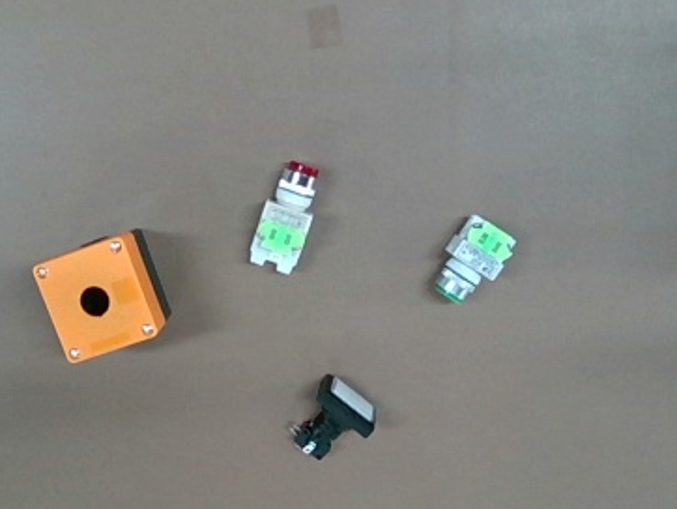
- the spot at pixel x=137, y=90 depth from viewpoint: 54.3 cm.
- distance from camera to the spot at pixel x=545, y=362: 59.5 cm.
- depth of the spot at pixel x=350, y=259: 57.3 cm.
